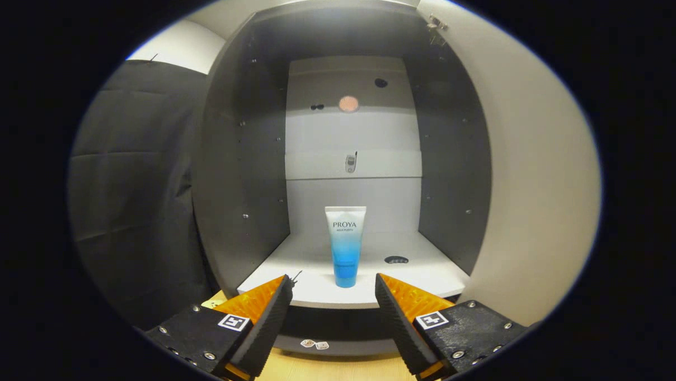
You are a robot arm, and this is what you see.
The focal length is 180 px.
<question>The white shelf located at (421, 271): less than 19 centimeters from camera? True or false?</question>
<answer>False</answer>
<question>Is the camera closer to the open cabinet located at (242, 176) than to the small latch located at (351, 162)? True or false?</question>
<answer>True</answer>
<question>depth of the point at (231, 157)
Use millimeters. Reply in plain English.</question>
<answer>From where the picture was taken, the point at (231, 157) is about 221 millimeters away.</answer>
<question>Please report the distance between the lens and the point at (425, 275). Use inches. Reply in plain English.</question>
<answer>The depth of the point at (425, 275) is 9.4 inches.</answer>
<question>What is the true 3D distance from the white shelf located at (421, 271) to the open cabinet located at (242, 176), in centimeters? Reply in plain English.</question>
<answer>A straight line from the white shelf located at (421, 271) to the open cabinet located at (242, 176) would be 33.5 centimeters long.</answer>
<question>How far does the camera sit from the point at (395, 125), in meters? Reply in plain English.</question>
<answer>In camera coordinates, the point at (395, 125) has a depth of 0.427 meters.</answer>
